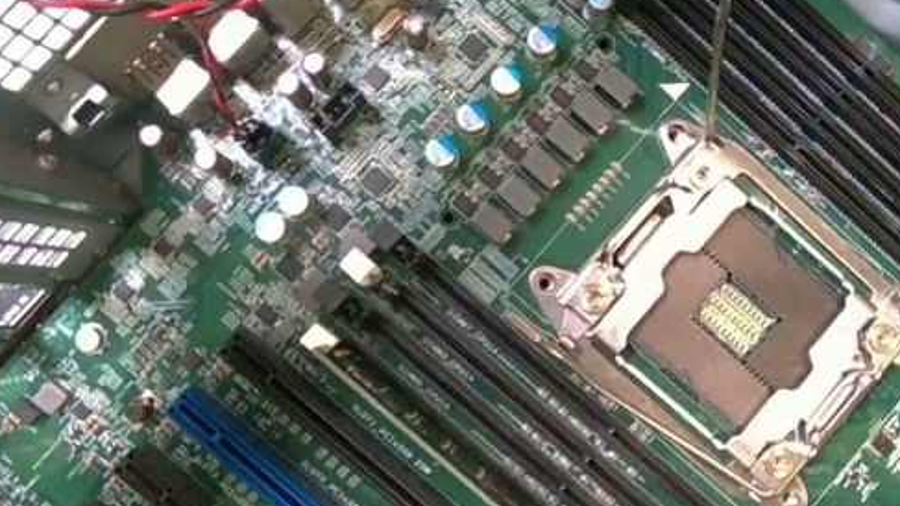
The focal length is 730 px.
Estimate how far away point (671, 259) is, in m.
0.206
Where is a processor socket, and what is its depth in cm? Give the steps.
Pixel: (734, 320)
Opposite edges: (623, 226), (841, 420)
Apparent span = sqrt((841 - 623)^2 + (420 - 226)^2) = 292 px
Real span ≈ 8.3 cm
Distance from the camera = focal length * real span / apparent span = 730 * 8.3 / 292 = 20.8 cm
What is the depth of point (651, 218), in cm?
20.6
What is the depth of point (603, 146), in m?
0.208
